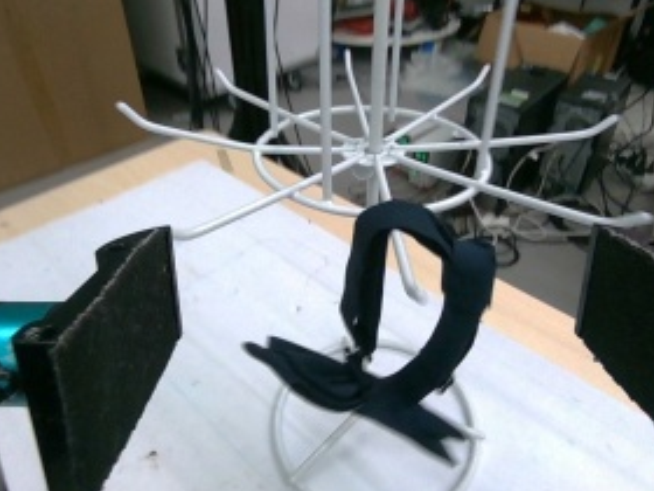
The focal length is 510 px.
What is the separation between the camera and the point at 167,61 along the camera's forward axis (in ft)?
7.334

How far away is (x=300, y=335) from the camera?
0.405 m

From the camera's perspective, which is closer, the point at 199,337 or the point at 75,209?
the point at 199,337

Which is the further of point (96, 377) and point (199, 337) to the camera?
point (199, 337)

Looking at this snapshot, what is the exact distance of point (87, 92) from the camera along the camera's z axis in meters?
1.851

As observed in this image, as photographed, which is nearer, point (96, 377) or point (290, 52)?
point (96, 377)

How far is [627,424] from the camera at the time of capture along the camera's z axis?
0.340 metres

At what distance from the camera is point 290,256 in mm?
482

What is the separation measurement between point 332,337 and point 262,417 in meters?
0.085

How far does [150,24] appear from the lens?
2186 mm

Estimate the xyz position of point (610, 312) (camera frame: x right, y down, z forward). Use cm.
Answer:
(5.2, 1.2, 9.3)

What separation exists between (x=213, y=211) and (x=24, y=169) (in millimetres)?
1637

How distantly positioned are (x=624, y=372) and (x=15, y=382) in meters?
0.096

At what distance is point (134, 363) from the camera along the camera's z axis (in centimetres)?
8.2

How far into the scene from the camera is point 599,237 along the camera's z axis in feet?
0.313

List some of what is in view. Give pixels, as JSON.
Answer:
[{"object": "black bow tie", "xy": [414, 305]}, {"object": "rack", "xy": [379, 73]}]

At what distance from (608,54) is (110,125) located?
2197 mm

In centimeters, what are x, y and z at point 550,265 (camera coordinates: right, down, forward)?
(63.5, 5.7, 145.1)
